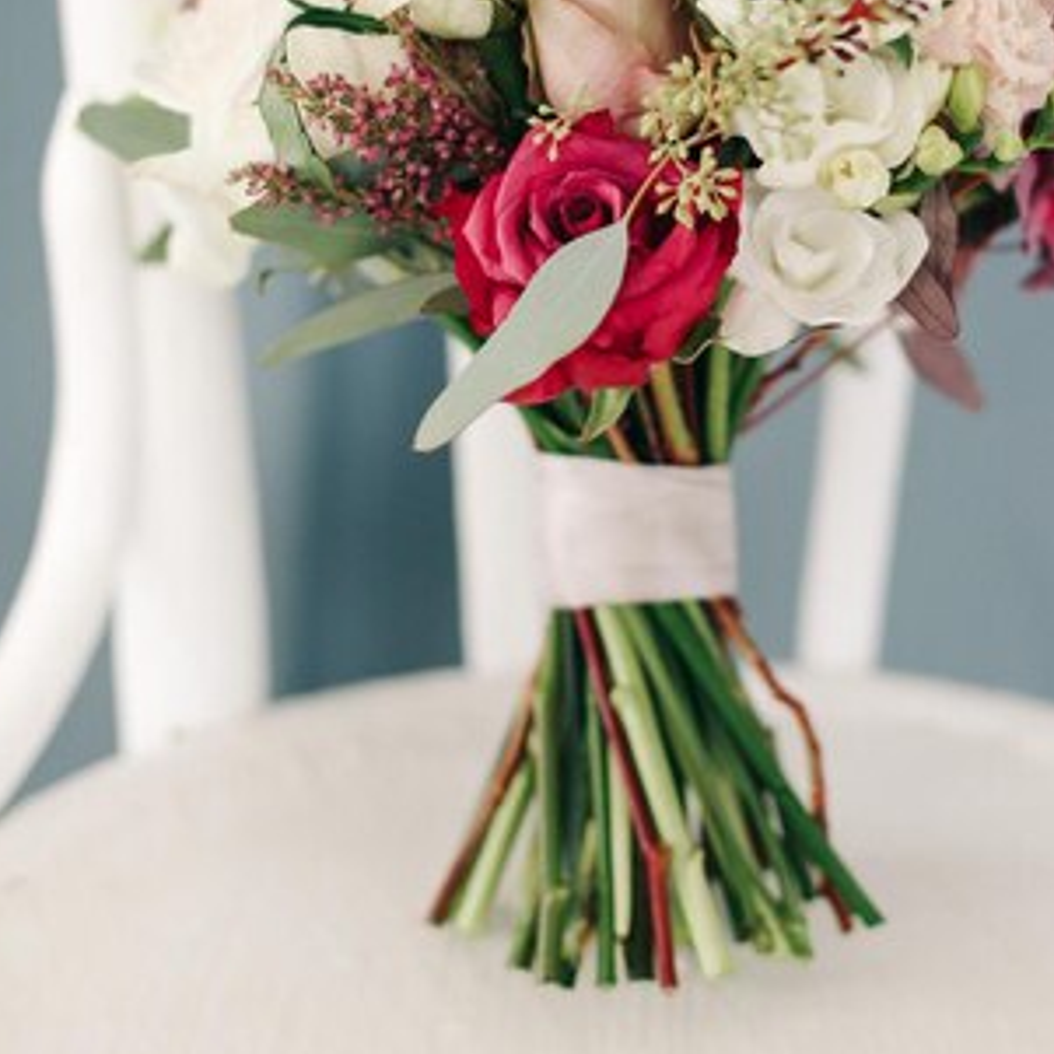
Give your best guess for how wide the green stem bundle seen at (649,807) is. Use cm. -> 10.4 centimetres
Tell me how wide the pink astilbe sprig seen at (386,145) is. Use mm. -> 37 millimetres
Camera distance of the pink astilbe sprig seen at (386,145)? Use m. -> 0.791 metres
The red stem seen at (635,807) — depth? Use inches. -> 33.6 inches
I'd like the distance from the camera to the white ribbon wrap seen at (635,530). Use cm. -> 86.0 centimetres
